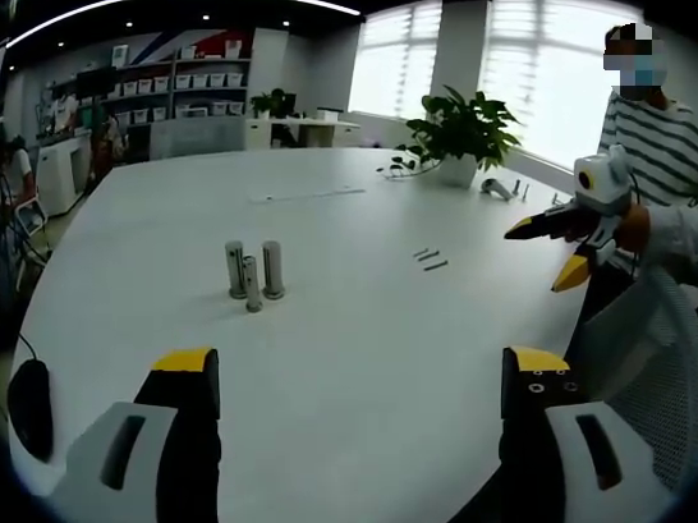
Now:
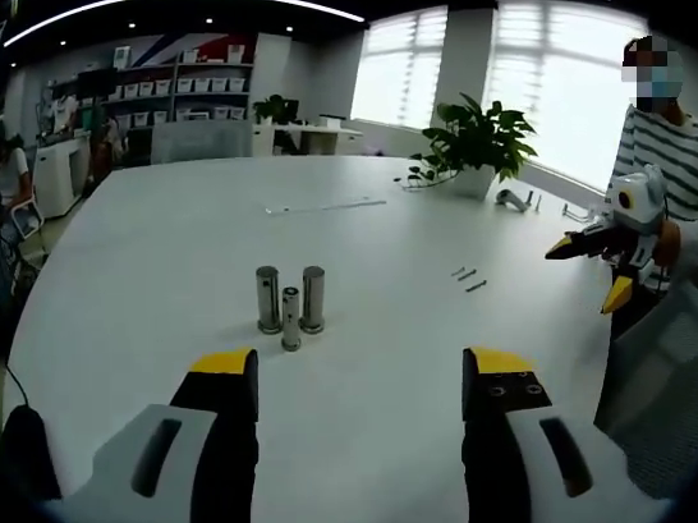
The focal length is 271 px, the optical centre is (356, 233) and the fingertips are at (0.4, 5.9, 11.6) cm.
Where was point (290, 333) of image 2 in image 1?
[252, 296]
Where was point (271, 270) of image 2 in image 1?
[237, 243]
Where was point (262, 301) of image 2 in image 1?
[231, 271]
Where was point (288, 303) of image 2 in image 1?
[247, 269]
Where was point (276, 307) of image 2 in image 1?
[242, 276]
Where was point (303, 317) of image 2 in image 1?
[266, 286]
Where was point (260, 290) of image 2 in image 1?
[229, 262]
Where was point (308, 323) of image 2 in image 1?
[270, 291]
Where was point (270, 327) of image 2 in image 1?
[238, 293]
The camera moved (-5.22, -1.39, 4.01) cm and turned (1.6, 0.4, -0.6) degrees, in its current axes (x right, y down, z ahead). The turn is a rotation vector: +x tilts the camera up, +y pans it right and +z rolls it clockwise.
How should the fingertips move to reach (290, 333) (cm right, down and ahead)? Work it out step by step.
In image 1: (252, 296)
Lens distortion: too large to triangulate
Estimated depth ≈ 21.4 cm
Right of the camera ≈ -5.6 cm
Down from the camera ≈ 8.5 cm
Offset = (right, down, depth) − fingertips = (-5.6, 8.5, 21.4) − (0.4, 5.9, 11.6) = (-6.0, 2.6, 9.8) cm
Between the fingers? no
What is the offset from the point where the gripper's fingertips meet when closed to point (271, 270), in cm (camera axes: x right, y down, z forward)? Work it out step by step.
In image 1: (237, 243)
Lens distortion: too large to triangulate
Estimated depth ≈ 22.1 cm
Right of the camera ≈ -7.2 cm
Down from the camera ≈ 3.1 cm
Offset = (right, down, depth) − fingertips = (-7.2, 3.1, 22.1) − (0.4, 5.9, 11.6) = (-7.6, -2.8, 10.5) cm
Between the fingers? no
